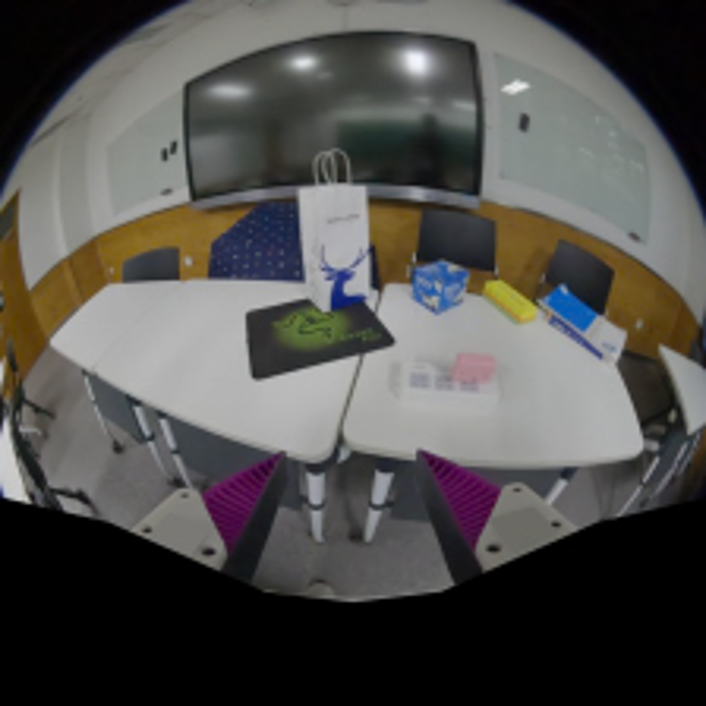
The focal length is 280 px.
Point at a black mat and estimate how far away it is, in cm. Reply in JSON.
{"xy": [319, 332], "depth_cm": 59.2}
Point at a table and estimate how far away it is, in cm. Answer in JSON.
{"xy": [174, 341], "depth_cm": 58.3}
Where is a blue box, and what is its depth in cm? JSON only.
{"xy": [578, 313], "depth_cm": 62.3}
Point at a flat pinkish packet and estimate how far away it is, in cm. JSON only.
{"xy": [477, 367], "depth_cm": 40.6}
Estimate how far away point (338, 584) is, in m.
0.753
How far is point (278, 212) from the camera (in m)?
1.230
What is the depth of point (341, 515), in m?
0.988
